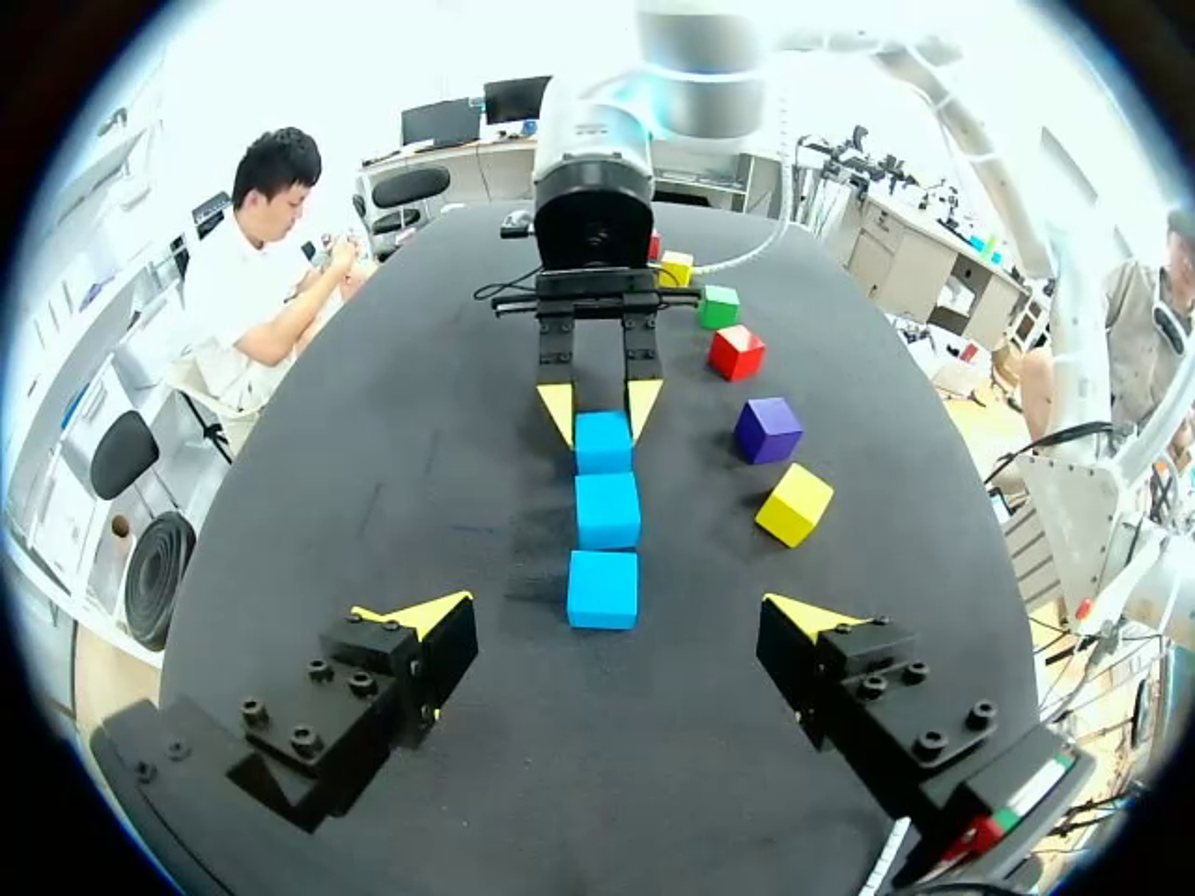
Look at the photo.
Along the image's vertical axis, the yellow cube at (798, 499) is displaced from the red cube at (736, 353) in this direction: down.
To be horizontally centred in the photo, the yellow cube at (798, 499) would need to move left.
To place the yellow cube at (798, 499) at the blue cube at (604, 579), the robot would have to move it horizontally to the left in the image.
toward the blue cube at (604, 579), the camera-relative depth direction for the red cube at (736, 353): closer
